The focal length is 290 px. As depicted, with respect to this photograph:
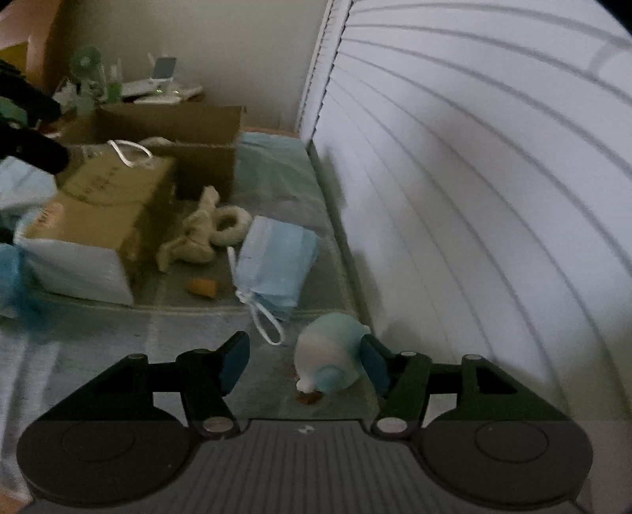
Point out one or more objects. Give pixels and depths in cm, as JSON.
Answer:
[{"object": "cream plush toy", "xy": [198, 233], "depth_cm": 21.6}, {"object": "grey mat", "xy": [186, 328], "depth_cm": 18.9}]

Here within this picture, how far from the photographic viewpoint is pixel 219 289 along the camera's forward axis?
21.8 centimetres

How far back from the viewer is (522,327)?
0.10 meters

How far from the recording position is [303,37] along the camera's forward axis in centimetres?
70.3

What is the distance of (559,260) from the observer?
8.2 centimetres

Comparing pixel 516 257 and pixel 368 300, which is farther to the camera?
pixel 368 300

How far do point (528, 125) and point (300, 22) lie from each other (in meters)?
0.92

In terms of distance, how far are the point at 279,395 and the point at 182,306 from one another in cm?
9.4

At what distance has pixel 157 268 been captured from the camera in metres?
0.22

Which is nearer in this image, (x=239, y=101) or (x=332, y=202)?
(x=332, y=202)

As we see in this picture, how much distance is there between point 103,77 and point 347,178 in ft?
2.79

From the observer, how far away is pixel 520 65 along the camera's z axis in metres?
0.09

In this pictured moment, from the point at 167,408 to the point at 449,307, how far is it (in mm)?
173

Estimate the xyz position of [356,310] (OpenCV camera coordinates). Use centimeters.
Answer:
(4.2, 3.2, 24.3)

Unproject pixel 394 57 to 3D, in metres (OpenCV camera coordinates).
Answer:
(0.081, -0.198, 0.212)

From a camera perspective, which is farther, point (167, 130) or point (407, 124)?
point (167, 130)

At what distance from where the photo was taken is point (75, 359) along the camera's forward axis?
14.8cm

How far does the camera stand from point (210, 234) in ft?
0.74
